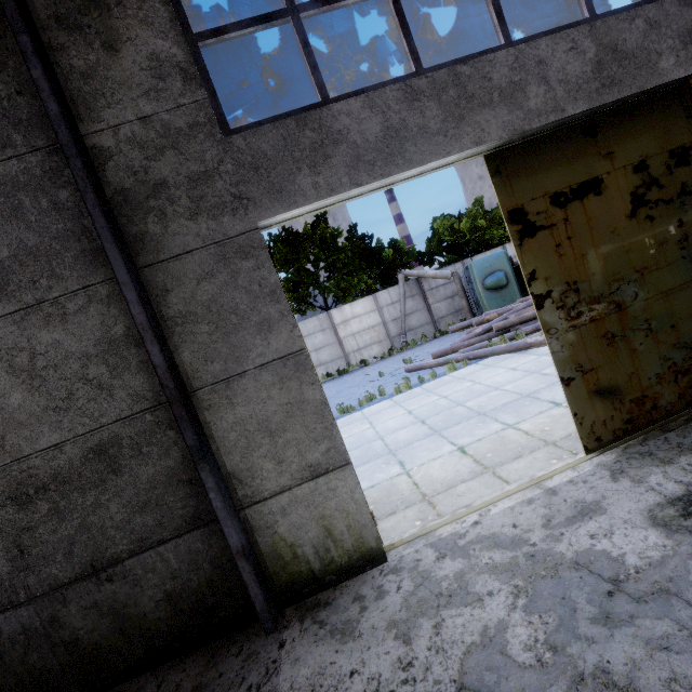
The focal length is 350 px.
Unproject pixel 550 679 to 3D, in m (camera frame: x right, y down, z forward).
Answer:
(1.32, 2.15, 2.23)

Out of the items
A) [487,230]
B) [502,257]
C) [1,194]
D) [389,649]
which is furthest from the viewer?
[487,230]

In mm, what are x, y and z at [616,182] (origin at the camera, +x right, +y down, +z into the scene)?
(3321, -2008, 4242)

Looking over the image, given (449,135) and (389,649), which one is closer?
(389,649)

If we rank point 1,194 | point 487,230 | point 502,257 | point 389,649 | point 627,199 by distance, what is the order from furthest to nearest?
point 487,230, point 502,257, point 627,199, point 1,194, point 389,649

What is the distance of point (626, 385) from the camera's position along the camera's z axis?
4324 millimetres

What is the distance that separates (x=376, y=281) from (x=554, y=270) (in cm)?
2610

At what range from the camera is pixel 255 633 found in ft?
11.6

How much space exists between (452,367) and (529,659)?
9.15 meters

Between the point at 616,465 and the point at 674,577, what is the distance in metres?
1.58

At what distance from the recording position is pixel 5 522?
3363 mm

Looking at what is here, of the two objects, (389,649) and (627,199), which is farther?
(627,199)

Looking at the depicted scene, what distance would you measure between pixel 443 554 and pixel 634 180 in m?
4.97

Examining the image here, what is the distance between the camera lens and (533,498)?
3918mm

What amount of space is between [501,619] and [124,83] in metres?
5.86

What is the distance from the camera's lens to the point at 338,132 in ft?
11.9

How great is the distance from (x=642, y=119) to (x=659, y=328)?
258 cm

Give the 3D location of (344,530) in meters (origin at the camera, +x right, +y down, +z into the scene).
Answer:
(-0.02, 1.99, 3.74)

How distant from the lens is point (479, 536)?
366cm

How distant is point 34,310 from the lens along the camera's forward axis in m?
3.35

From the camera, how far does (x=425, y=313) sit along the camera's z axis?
69.4 feet

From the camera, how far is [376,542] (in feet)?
12.4
